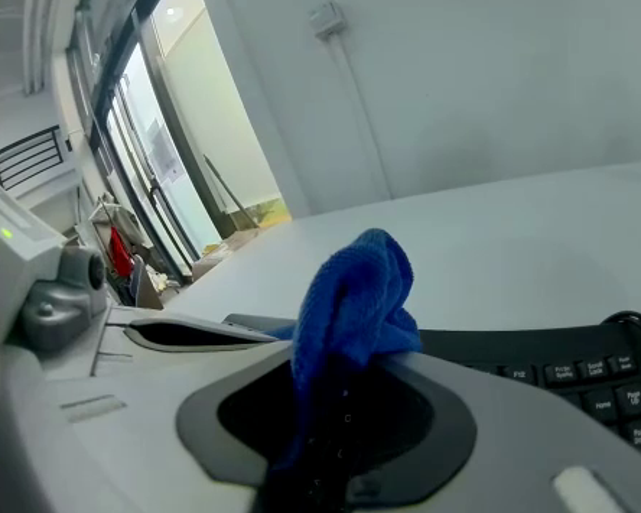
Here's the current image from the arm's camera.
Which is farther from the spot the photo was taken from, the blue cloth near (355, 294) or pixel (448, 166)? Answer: pixel (448, 166)
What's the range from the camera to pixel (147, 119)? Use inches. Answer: ~53.2 in
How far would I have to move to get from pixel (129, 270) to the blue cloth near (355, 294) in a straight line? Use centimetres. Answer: ~310.3 cm
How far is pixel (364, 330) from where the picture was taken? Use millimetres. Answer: ~78 mm
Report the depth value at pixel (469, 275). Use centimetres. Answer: ~19.2 cm
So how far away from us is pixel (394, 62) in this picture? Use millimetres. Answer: ~394 mm
